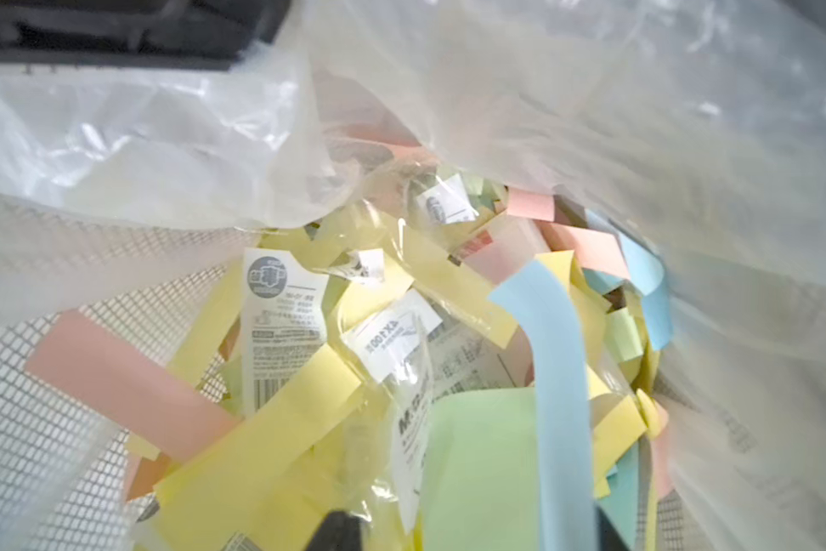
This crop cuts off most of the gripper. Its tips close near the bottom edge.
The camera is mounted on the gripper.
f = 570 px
Would lining up on the pink note at (x=592, y=247) mean heading right? (yes/no)
Answer:
Yes.
How far forward, along the gripper's axis, is the pink note at (x=592, y=247) from the tips of the jaws? Roughly is fine.
Answer:
13 centimetres.
